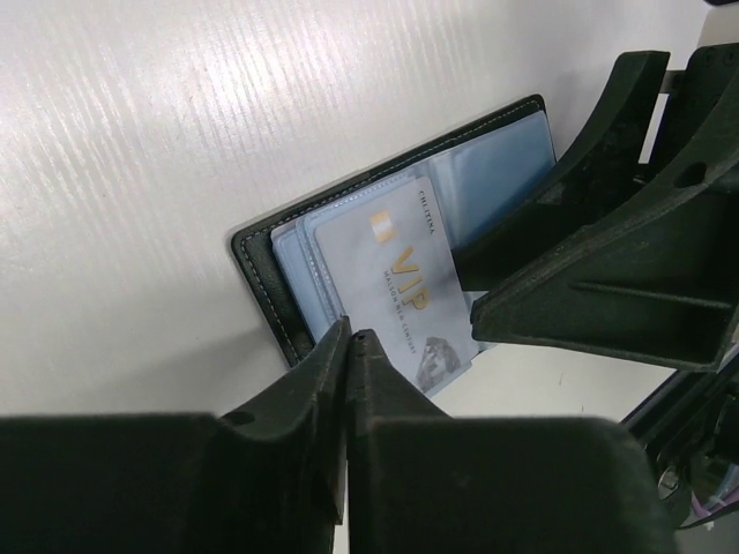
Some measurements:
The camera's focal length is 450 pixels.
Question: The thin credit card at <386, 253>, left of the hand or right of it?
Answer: right

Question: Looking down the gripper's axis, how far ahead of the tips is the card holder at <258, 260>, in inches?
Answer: 1.0

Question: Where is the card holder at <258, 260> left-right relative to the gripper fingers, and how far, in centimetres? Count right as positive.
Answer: -3.3

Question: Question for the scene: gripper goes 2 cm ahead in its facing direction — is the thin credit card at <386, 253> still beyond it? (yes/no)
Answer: yes

